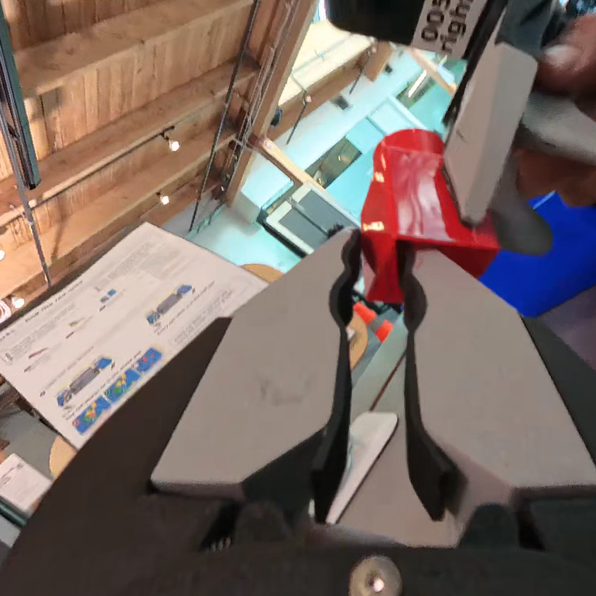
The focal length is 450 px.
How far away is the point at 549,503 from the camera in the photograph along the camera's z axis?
5.8cm

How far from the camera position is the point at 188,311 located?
0.642 m

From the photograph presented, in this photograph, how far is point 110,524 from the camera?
0.219ft

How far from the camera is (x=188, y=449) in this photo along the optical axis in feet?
0.244

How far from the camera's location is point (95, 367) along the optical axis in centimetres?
62.2

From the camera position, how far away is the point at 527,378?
0.075 meters

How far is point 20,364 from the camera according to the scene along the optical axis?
66.4 centimetres

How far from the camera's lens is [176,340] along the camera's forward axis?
2.016 feet

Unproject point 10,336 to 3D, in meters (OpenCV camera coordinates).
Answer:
(-0.378, 0.046, 0.709)

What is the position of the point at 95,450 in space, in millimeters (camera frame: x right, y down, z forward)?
(-29, 22, 77)

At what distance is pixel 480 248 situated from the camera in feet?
0.378
